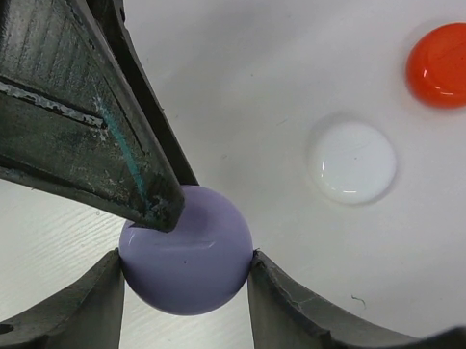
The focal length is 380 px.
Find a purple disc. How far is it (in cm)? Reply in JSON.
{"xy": [189, 269], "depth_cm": 13.0}
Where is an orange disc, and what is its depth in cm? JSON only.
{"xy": [454, 62], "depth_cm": 21.2}
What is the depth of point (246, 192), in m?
0.246
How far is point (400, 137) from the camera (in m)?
0.232
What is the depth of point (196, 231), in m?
0.128
